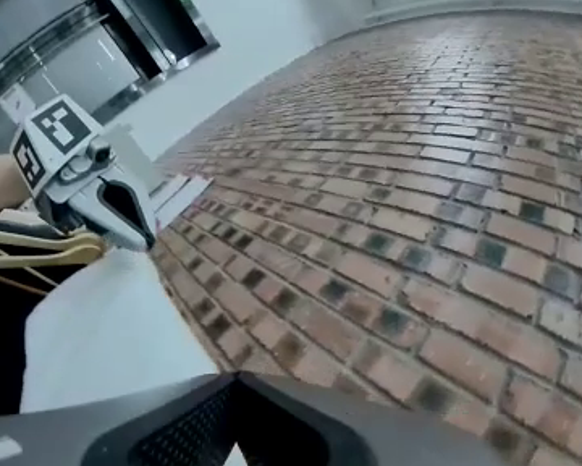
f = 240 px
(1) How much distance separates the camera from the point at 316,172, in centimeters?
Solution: It's roughly 69.9 centimeters from the lens.
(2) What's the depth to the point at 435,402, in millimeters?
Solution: It's 243 millimeters away.
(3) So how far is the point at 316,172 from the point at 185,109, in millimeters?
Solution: I get 2149 millimeters.
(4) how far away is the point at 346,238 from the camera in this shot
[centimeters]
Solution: The depth is 48.3 centimeters.
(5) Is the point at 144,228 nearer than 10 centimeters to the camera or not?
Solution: No
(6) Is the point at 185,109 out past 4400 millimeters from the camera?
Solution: No
